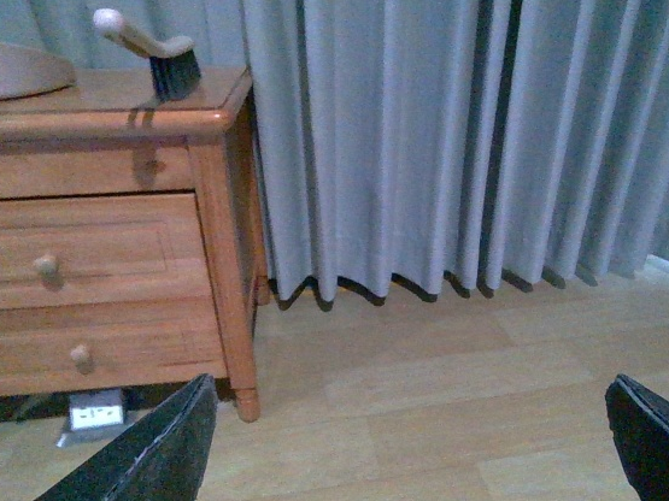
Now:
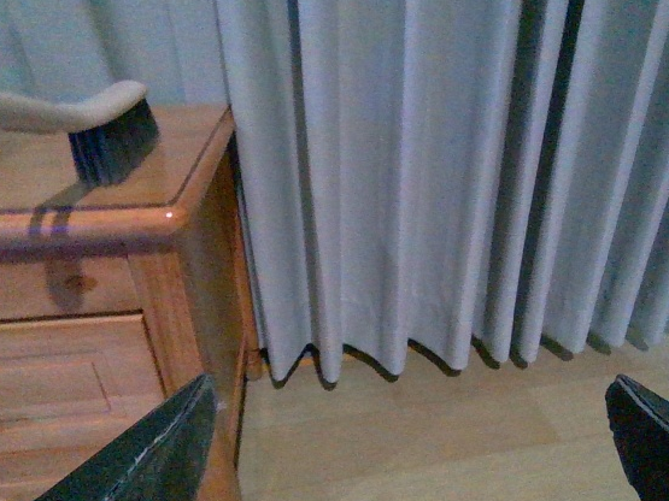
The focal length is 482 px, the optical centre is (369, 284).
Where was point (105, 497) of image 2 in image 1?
on the gripper
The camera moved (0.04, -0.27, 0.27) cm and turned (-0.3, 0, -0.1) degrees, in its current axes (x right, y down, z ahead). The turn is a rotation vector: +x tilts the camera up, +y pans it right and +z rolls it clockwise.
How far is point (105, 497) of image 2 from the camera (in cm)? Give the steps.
In image 1: it moves with the camera, so can't triangulate
Estimated depth ≈ 6.7 cm
